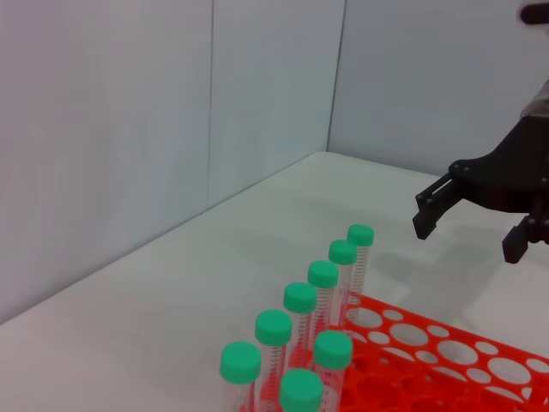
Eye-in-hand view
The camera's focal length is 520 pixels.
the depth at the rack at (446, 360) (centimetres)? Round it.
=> 38cm
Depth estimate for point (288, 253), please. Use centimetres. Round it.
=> 62cm
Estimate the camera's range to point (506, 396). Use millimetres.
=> 374mm
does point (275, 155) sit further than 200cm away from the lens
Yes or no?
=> no
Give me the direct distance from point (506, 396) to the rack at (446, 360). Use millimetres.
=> 47mm
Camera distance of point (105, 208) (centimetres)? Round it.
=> 54cm
